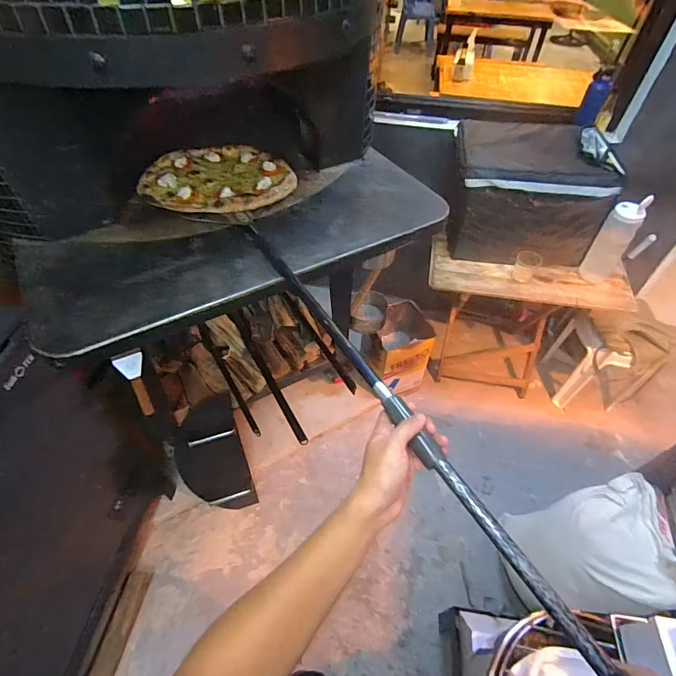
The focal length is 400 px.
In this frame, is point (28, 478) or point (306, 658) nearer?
point (28, 478)

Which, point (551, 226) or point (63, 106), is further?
point (551, 226)

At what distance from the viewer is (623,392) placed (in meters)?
1.85

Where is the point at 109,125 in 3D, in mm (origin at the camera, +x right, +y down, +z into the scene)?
(-449, -416, 783)

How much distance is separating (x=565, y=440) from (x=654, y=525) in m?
0.86

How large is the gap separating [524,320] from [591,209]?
2.745 ft

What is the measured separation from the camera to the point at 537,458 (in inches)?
74.28

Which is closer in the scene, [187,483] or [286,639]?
[286,639]

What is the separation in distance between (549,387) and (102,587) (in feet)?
6.42

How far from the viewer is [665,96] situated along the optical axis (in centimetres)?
138.3

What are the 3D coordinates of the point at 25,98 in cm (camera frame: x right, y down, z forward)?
(-51.1, -39.3, 65.3)

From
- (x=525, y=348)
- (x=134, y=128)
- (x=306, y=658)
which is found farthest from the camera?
(x=525, y=348)

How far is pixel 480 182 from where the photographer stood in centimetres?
129.7

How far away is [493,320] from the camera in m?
2.06

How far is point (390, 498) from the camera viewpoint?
44.6 cm

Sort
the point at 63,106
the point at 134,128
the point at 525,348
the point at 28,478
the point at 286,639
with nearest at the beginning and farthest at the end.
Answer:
1. the point at 286,639
2. the point at 63,106
3. the point at 134,128
4. the point at 28,478
5. the point at 525,348

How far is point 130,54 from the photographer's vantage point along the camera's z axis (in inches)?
18.59

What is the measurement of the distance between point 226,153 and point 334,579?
91.5cm

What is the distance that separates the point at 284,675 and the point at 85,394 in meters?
1.16

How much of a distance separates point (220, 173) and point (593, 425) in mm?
1898

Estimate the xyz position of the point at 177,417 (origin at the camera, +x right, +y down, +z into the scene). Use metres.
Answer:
(-0.573, 0.284, 1.422)

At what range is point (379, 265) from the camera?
134.3 cm

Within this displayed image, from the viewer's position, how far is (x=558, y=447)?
73.82 inches
